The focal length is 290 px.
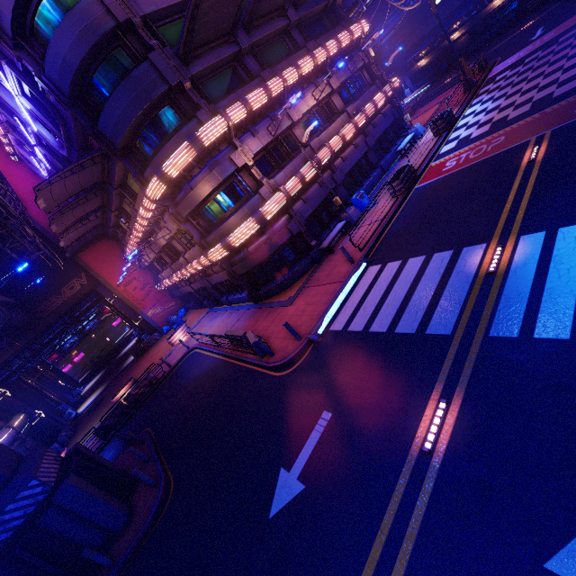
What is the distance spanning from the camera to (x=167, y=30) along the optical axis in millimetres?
14844

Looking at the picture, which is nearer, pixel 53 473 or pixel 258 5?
pixel 53 473

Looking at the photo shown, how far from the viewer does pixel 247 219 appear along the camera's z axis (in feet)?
52.7

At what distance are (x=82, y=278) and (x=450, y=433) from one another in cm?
3762

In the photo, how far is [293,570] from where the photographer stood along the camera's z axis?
5.88m

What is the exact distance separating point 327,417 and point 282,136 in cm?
1638

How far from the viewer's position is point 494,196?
10.9 m

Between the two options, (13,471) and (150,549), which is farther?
(13,471)

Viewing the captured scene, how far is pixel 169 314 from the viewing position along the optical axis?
115 ft

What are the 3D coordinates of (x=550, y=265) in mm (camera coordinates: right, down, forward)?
(6512, -570, 7148)

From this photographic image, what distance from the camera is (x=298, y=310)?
1450 cm

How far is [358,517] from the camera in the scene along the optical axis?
5812 millimetres

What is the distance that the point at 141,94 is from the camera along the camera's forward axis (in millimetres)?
13625

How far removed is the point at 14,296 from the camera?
92.6 ft

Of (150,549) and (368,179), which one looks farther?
(368,179)

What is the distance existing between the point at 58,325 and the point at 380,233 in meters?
37.7

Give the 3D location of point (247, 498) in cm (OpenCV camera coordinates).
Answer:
(-115, 588, 806)

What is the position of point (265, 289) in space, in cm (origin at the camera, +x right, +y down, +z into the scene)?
(-147, 9, 1842)

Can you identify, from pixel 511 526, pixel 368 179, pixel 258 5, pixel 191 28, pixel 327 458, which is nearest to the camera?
pixel 511 526

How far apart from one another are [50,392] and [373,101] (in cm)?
4995

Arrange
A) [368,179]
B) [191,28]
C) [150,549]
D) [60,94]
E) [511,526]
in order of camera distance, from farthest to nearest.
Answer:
[368,179], [60,94], [191,28], [150,549], [511,526]

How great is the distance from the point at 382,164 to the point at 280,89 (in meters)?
9.62

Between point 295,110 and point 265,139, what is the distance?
328 centimetres
